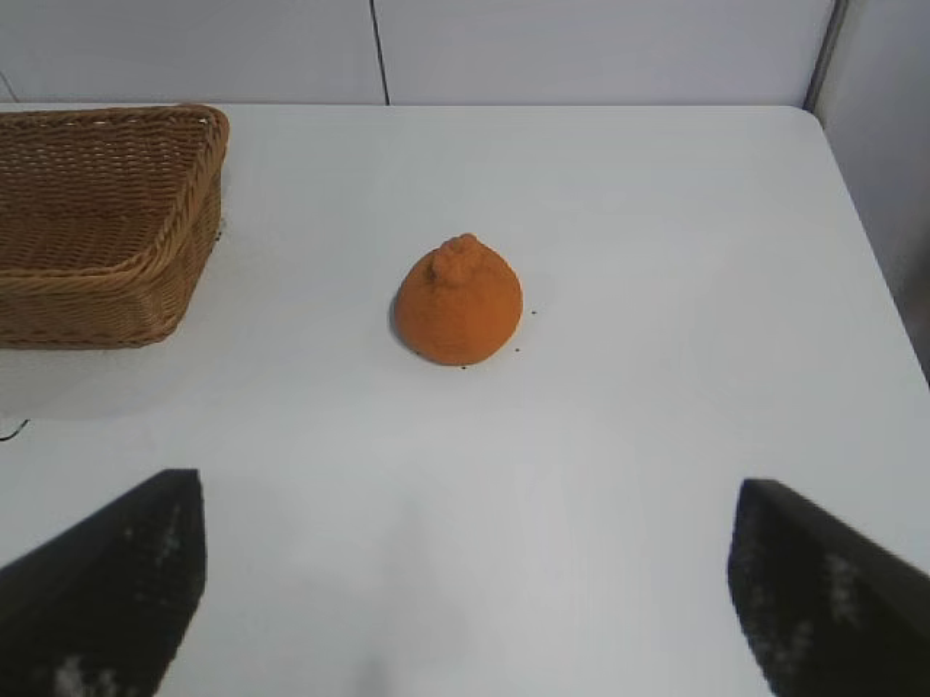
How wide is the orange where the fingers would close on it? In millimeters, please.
The physical width of the orange comes out to 83 mm.

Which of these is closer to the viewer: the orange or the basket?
Between the orange and the basket, the one closer to the camera is the orange.

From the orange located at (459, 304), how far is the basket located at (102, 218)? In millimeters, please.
The real-world distance between the orange and the basket is approximately 315 mm.

